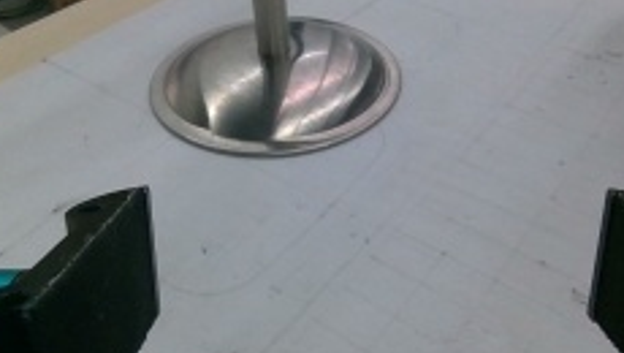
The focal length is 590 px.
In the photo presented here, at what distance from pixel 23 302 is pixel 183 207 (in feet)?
0.701

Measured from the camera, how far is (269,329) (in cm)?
22.8

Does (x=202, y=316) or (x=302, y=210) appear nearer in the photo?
(x=202, y=316)

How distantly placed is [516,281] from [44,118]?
0.267 m

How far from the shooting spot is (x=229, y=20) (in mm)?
419

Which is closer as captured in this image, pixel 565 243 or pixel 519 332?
pixel 519 332

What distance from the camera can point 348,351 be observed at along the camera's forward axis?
0.725 feet

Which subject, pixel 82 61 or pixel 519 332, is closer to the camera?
pixel 519 332

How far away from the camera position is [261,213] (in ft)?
0.908

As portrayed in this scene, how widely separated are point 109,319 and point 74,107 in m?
0.287

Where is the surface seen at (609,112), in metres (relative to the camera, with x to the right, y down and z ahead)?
(0.168, -0.036, 0.330)

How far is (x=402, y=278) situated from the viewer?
0.807 feet

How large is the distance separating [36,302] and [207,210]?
0.691 ft

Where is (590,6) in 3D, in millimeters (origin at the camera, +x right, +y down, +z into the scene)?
(201, -122, 424)

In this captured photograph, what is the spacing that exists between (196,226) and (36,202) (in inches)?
3.24

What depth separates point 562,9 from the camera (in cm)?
42.2

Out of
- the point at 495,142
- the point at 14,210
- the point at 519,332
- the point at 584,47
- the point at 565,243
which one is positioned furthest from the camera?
the point at 584,47

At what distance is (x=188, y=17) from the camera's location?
0.425 metres

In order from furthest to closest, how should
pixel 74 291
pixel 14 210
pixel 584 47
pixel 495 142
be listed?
pixel 584 47, pixel 495 142, pixel 14 210, pixel 74 291

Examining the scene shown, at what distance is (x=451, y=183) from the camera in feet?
0.947

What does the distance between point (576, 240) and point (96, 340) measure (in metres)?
0.232

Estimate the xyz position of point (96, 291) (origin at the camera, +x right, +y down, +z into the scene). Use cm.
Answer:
(-3.0, 1.6, 8.2)

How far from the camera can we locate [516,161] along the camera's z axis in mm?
300
